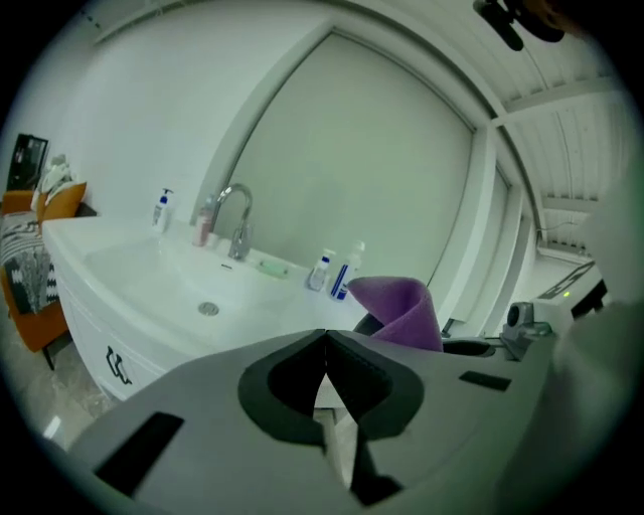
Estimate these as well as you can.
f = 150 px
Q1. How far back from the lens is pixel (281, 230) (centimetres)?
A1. About 78.5 cm.

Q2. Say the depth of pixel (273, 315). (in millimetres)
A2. About 475 mm.

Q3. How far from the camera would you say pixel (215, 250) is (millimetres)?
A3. About 506 mm.

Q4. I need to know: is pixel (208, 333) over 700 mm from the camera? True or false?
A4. False.

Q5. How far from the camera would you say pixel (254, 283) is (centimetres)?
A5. About 49.6 cm.

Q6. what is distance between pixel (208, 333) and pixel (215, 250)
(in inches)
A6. About 12.0 in.

